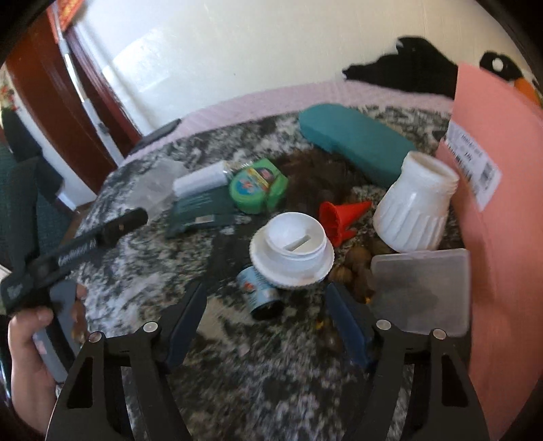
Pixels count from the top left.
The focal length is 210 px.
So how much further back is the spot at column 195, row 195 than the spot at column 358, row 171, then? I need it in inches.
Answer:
About 2 inches.
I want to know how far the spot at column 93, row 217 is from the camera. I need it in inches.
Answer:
About 14 inches.
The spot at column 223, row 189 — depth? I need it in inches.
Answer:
About 9 inches.
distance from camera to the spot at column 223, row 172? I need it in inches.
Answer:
About 9 inches.
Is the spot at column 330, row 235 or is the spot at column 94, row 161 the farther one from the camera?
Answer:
The spot at column 94, row 161.
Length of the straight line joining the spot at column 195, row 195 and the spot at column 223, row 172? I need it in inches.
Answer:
About 2 inches.
